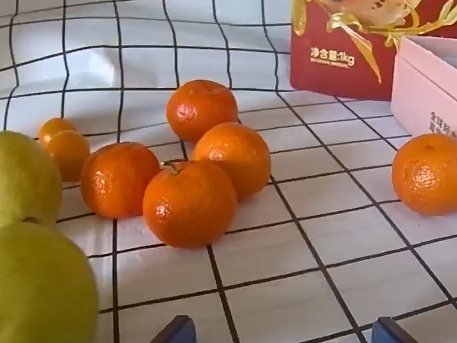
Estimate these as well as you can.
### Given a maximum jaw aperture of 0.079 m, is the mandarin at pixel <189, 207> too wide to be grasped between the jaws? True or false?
False

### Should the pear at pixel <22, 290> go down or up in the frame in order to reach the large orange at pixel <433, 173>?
up

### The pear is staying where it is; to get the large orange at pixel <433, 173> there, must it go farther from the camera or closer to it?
closer

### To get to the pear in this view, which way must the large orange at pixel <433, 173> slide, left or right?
left

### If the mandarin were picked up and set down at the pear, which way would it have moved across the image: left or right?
left

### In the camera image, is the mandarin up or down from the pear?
up

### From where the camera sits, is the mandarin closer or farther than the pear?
farther

